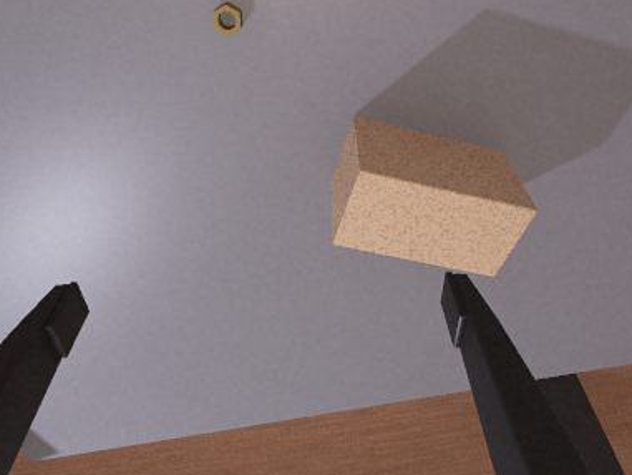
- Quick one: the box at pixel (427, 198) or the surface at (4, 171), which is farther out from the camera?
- the surface at (4, 171)
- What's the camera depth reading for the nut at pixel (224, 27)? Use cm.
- 27.6 cm
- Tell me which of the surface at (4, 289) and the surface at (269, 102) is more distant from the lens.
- the surface at (4, 289)
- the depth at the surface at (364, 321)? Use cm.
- 46.3 cm
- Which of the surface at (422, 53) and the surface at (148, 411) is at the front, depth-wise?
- the surface at (422, 53)
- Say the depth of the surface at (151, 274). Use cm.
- 42.6 cm
